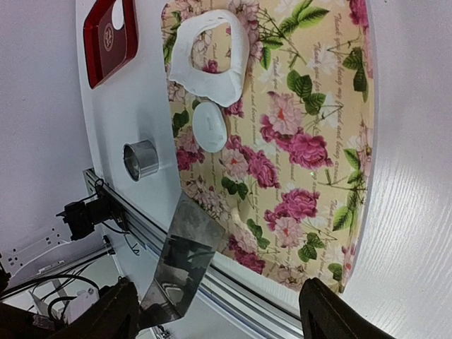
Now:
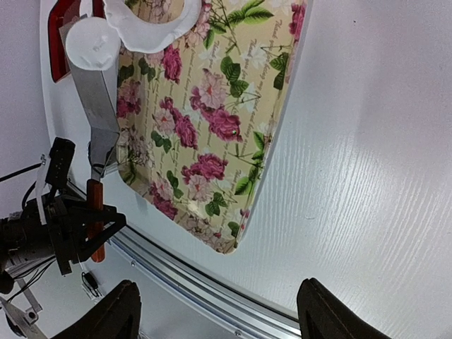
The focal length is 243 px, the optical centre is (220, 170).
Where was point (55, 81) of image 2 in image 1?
[92, 88]
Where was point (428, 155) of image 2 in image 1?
out of view
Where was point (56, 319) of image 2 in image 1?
hidden
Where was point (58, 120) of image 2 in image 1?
[97, 126]
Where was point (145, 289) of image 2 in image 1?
hidden
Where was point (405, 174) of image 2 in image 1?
out of view
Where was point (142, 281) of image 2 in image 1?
hidden
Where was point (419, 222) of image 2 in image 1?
out of view
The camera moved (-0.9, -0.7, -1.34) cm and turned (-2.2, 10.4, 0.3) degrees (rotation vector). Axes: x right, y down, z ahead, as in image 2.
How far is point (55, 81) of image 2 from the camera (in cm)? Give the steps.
Same point in image 1: (92, 88)
Lens distortion: too large to triangulate
Estimated depth ≈ 40.9 cm
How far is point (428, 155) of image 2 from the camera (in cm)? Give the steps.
Same point in image 1: out of view, so can't triangulate
Estimated depth ≈ 12.6 cm
